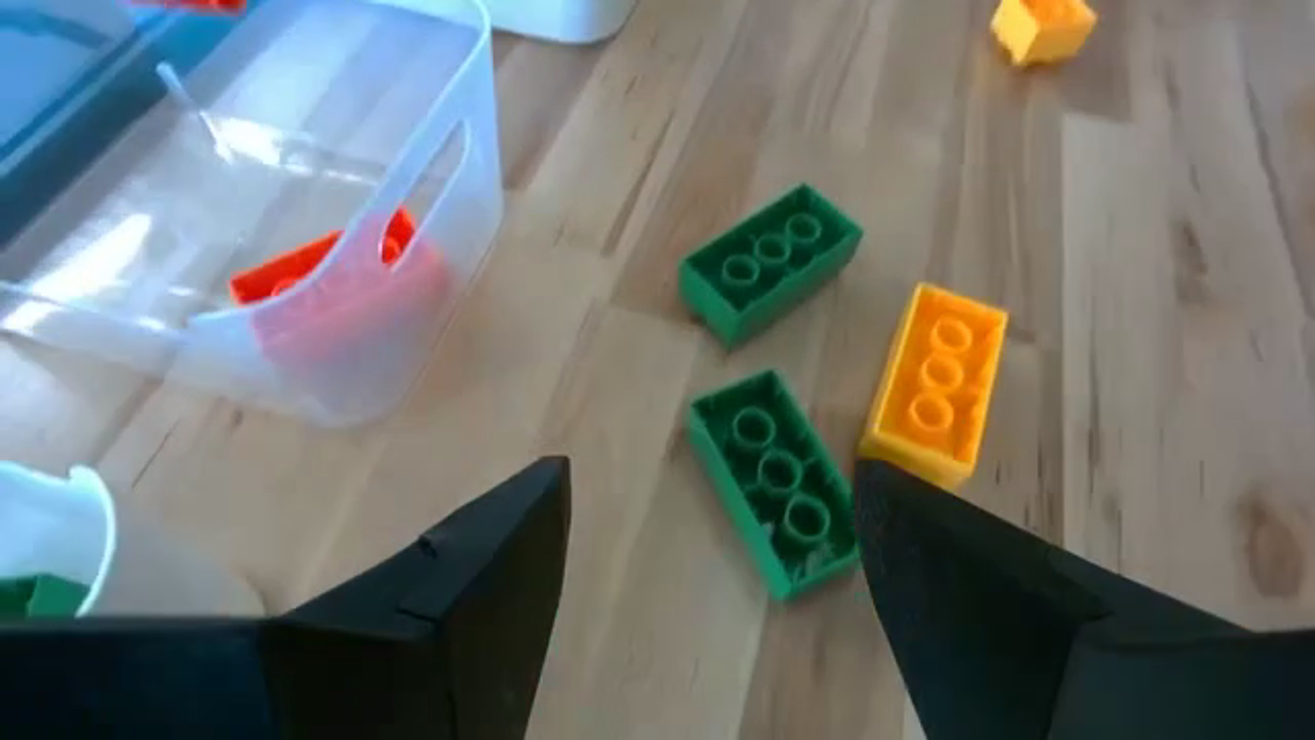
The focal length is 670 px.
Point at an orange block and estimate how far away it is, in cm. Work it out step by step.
Position in the image: (925, 428)
Endpoints: (886, 369), (989, 403)
Size in pixels = √((989 - 886)² + (403 - 369)²) = 108 px
Physical size ≈ 3.4 cm
Depth = focal length × physical size / size in pixels = 670 × 3.4 / 108 = 21.1 cm
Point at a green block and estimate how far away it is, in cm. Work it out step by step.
Position in the image: (777, 482)
Endpoints: (728, 386), (830, 577)
Size in pixels = √((830 - 728)² + (577 - 386)²) = 217 px
Physical size ≈ 6.4 cm
Depth = focal length × physical size / size in pixels = 670 × 6.4 / 217 = 19.8 cm
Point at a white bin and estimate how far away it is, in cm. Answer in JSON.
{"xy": [70, 537], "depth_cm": 20.0}
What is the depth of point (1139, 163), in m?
0.300
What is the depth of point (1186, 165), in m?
0.299
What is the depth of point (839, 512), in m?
0.198
